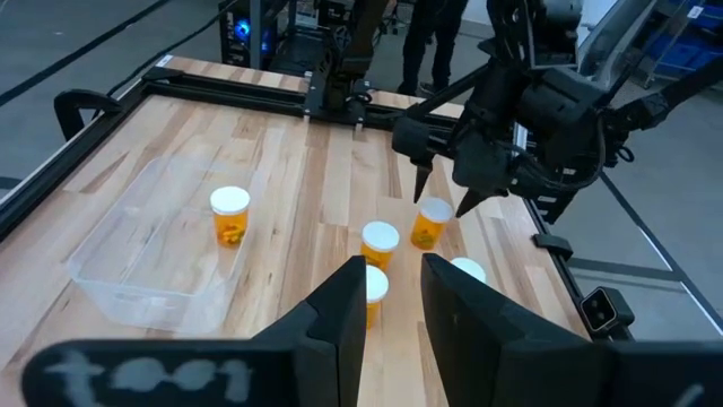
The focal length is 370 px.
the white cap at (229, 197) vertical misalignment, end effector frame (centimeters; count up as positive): -8.4
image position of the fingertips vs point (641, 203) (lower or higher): lower
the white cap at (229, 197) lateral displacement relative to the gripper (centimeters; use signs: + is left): 17.3
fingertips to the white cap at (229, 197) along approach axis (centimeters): 32.0
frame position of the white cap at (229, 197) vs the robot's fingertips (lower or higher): higher
